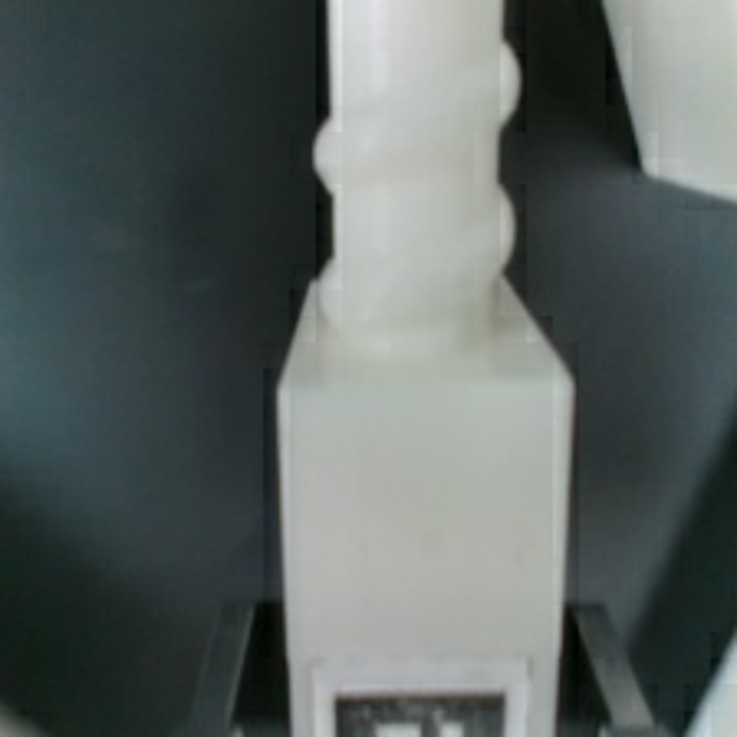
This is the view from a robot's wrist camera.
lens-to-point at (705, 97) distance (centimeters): 7.7
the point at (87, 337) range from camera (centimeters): 10.1
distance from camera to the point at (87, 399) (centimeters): 10.3
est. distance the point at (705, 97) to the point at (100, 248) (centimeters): 10.3
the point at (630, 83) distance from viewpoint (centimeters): 9.4
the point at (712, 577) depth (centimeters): 11.3
